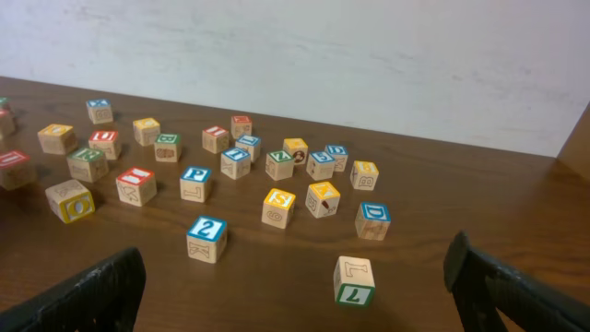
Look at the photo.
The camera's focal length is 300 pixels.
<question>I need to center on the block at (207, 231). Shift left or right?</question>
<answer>left</answer>
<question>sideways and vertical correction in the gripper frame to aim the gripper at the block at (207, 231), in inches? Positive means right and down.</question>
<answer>[-3.2, 4.1]</answer>
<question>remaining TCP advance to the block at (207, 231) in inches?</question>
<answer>6.3</answer>
